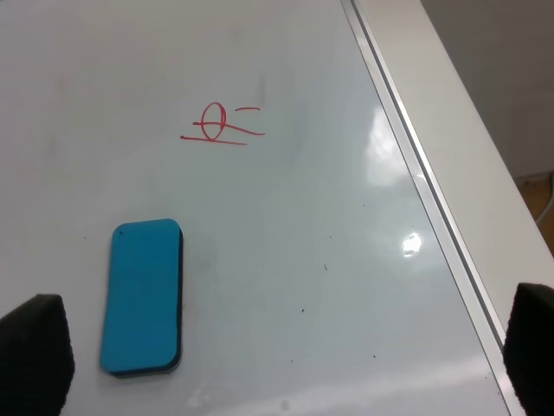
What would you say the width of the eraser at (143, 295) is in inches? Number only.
2.1

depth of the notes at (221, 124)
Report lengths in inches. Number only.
19.2

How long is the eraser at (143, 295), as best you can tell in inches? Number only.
4.5

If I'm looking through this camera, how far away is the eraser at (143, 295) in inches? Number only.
14.7

